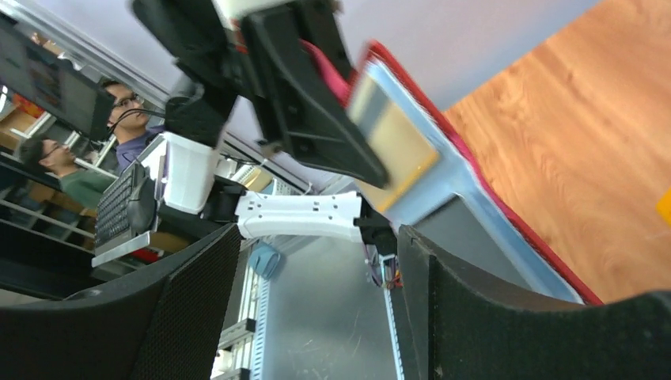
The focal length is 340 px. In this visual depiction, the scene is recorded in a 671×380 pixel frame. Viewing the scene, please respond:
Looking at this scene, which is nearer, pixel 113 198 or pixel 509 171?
pixel 509 171

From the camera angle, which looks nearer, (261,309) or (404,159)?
(404,159)

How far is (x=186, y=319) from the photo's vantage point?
91 mm

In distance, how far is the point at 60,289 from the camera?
11.243ft

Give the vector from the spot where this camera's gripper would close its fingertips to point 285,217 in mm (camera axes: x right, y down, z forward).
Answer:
(-63, 24, 353)

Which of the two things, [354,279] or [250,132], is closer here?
[354,279]

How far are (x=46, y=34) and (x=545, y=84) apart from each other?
33.19 inches

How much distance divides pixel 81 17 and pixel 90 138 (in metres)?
0.270

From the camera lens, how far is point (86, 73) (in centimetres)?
61.6

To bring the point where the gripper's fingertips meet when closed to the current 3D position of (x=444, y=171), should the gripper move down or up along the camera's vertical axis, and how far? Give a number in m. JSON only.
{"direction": "up", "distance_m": 0.028}

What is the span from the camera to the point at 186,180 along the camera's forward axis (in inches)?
17.21

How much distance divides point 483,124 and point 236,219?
0.450 m

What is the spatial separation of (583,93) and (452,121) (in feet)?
0.710

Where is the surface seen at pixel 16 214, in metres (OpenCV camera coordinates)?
(-3.439, 0.293, 3.667)

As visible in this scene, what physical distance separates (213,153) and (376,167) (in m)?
0.252

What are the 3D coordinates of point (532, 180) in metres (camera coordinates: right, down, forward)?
(0.286, -0.011, 0.482)

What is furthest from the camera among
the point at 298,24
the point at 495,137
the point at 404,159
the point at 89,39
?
the point at 89,39

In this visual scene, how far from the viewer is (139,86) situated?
0.653 m

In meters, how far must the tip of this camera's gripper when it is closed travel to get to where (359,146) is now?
0.067

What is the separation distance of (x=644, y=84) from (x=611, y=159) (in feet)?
0.371

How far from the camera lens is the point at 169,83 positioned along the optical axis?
2.197 ft

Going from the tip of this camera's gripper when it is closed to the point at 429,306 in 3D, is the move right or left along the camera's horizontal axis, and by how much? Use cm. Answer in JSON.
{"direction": "right", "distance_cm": 3.4}

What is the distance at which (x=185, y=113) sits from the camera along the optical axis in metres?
0.321

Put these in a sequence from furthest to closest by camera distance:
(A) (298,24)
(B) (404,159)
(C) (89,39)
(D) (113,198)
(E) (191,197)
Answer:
1. (D) (113,198)
2. (C) (89,39)
3. (E) (191,197)
4. (A) (298,24)
5. (B) (404,159)

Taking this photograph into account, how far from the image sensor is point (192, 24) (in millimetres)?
251

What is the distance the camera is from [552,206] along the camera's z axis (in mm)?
444

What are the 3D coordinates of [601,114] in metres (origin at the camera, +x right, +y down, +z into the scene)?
(0.364, -0.099, 0.455)
